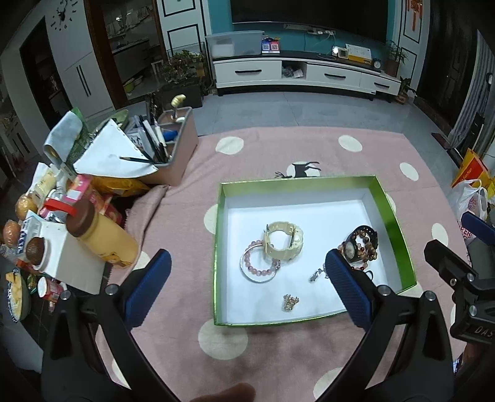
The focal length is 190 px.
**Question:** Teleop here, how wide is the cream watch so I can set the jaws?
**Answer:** 0.057 m.

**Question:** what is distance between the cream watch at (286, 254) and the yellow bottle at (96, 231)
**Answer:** 0.285 m.

